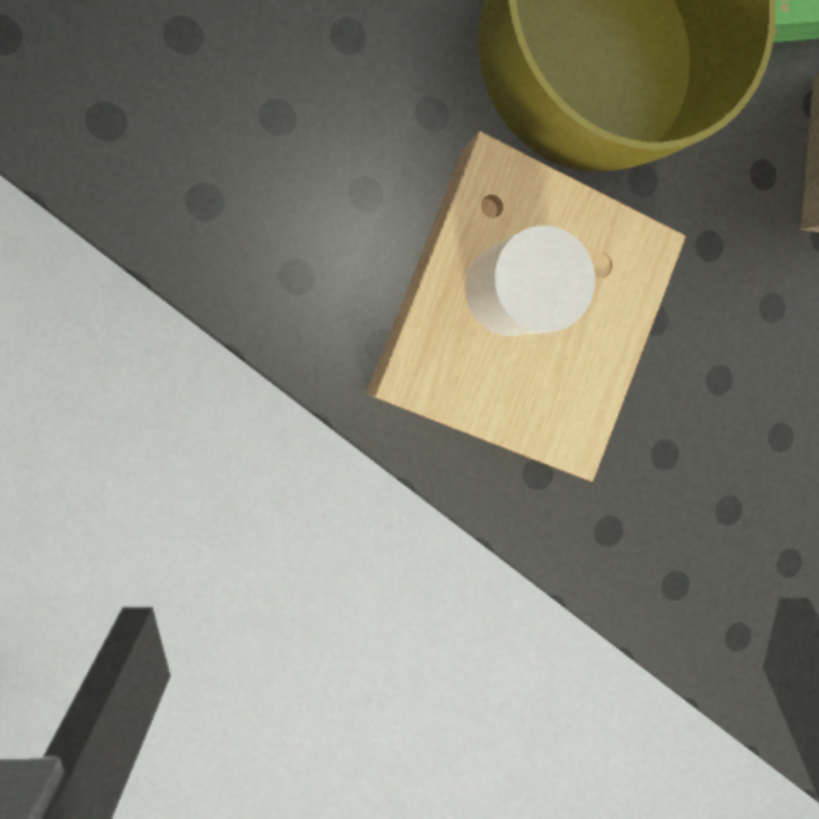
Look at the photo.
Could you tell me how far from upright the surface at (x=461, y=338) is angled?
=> 90 degrees
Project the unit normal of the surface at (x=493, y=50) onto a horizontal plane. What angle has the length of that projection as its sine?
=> 86 degrees
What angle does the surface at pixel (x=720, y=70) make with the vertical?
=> 4 degrees
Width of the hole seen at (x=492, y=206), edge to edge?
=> 1.2 cm
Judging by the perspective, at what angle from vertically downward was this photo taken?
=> 11 degrees
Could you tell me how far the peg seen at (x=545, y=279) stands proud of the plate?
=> 5.2 cm
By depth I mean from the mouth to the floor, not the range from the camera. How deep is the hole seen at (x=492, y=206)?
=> 1.1 cm
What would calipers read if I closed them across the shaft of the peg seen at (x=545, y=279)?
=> 4.6 cm
